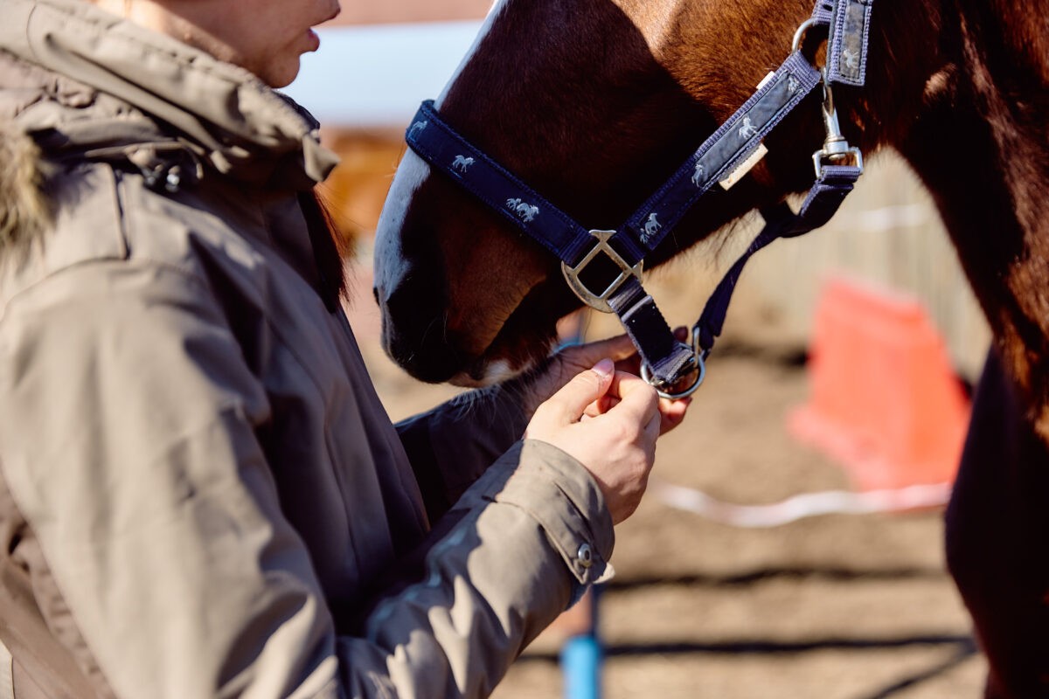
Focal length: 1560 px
If you measured the metal buckle located at (834, 136) with a tape, what would you get along its longest side?
=> The physical length of the metal buckle located at (834, 136) comes to roughly 0.08m.
open gripper how much for the metal ring located at (680, 393)?
=> To grasp the metal ring located at (680, 393), the gripper must open about 0.05m.
I need to know which of the sleeve cuff located at (559, 505) and the metal ring located at (680, 393) is farther from the camera.
=> As for the sleeve cuff located at (559, 505) and the metal ring located at (680, 393), the farther away is the metal ring.
